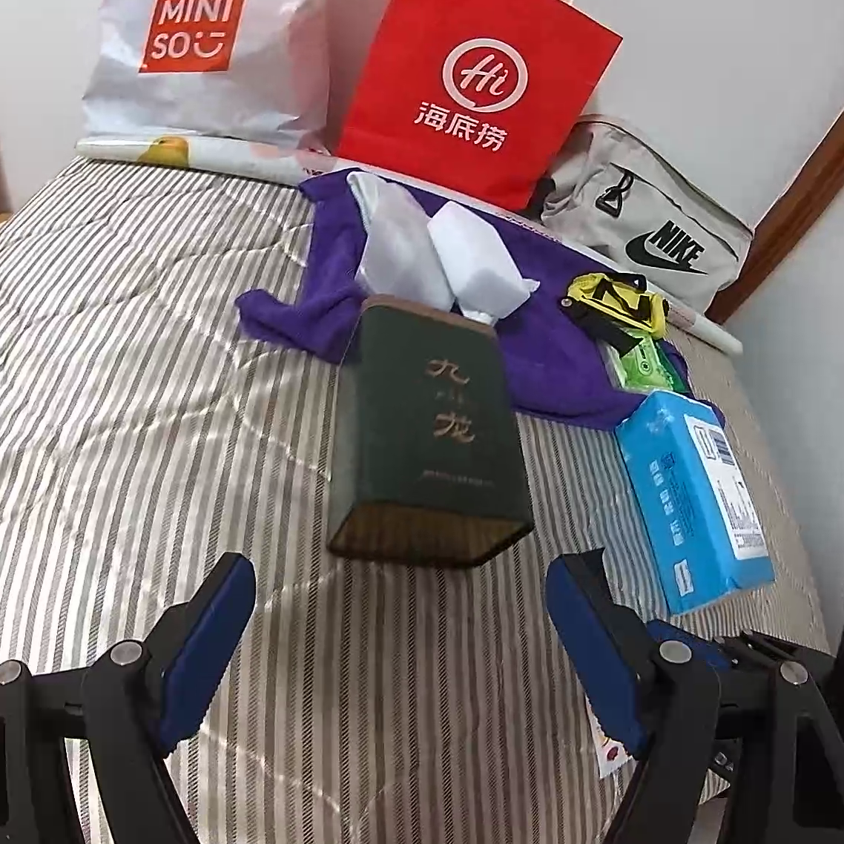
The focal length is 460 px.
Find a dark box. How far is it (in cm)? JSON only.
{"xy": [428, 461], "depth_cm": 17.9}
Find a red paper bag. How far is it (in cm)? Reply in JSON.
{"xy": [481, 70], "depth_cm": 33.3}
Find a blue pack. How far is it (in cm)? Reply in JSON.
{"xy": [687, 481], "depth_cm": 26.0}
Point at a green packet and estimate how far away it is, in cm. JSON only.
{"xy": [641, 371], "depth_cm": 35.1}
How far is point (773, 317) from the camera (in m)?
0.59
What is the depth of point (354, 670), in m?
0.18
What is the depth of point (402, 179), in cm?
37.7
